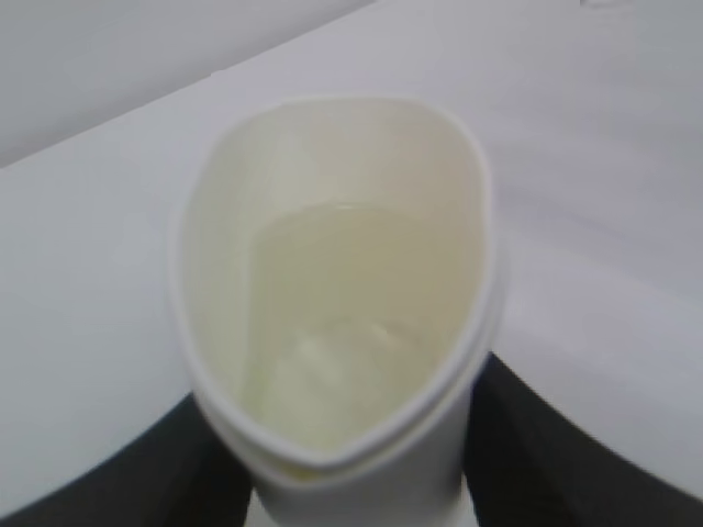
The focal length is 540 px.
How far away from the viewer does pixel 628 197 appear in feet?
1.085

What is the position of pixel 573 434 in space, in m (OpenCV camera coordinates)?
(0.032, 0.027, 0.080)

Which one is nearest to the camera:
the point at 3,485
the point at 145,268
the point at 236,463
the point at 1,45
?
the point at 236,463

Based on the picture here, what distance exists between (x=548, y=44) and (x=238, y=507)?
0.542m

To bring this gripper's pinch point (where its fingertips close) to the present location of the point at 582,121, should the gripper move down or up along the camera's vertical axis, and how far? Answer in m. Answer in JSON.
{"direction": "up", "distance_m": 0.128}

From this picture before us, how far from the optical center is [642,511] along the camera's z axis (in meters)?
0.062

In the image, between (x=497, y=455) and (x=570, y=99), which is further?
(x=570, y=99)

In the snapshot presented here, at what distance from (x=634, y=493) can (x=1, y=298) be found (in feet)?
0.832

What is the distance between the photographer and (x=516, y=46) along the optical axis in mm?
525

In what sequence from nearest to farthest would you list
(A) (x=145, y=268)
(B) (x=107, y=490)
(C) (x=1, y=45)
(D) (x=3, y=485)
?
(B) (x=107, y=490)
(D) (x=3, y=485)
(A) (x=145, y=268)
(C) (x=1, y=45)

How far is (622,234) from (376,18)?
37.2cm

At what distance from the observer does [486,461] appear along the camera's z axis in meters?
0.098

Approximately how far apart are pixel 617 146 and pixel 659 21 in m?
0.330

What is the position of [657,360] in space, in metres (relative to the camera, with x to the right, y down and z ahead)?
(0.130, 0.048, 0.234)

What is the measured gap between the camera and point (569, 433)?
3.26 inches

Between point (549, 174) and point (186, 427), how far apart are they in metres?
0.311

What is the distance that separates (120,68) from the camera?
16.38 inches

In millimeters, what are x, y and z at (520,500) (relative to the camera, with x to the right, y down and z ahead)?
(25, 37, 81)

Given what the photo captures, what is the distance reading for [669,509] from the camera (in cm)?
6.2

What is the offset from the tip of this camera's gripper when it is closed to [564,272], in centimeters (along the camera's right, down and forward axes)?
(10.3, -2.0, 15.3)

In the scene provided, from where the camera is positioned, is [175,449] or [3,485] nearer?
[175,449]

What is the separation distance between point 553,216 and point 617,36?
35.7cm

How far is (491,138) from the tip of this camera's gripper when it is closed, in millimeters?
295

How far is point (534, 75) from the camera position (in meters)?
0.471

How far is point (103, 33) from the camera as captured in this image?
401 millimetres

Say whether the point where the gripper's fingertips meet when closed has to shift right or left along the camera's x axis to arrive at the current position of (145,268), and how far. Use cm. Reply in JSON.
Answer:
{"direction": "left", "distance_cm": 10.1}
